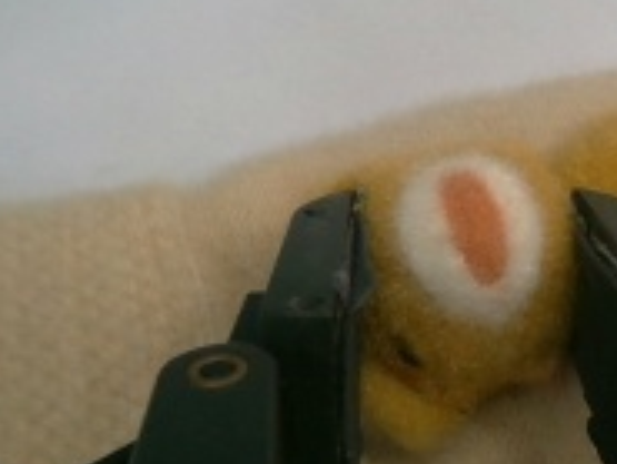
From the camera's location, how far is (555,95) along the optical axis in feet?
0.428

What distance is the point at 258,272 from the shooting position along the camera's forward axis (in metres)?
0.106

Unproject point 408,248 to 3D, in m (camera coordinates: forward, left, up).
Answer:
(0.087, -0.012, -0.002)

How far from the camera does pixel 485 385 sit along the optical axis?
0.286ft

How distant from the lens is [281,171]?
0.392 feet

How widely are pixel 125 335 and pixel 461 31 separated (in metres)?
0.094

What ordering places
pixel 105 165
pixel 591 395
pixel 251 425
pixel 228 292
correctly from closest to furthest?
1. pixel 251 425
2. pixel 591 395
3. pixel 228 292
4. pixel 105 165

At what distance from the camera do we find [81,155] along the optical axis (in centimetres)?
14.3

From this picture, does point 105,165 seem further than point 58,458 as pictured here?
Yes

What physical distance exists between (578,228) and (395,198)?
0.92 inches

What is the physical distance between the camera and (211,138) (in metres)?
0.143

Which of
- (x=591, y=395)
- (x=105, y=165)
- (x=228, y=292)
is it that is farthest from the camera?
(x=105, y=165)

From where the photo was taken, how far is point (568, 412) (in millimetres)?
91

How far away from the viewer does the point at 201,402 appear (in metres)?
0.066

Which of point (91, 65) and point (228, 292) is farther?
point (91, 65)

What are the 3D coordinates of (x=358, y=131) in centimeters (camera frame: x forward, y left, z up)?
(13.9, -1.0, 1.9)

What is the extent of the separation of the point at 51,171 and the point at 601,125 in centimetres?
10.0

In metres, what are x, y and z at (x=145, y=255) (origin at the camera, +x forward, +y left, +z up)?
(0.109, 0.023, -0.003)

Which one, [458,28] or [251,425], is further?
[458,28]

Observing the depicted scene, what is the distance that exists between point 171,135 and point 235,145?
1.3 cm

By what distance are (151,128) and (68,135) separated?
0.016 metres

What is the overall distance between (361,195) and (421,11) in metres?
0.073

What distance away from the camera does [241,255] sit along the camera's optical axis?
0.108 metres
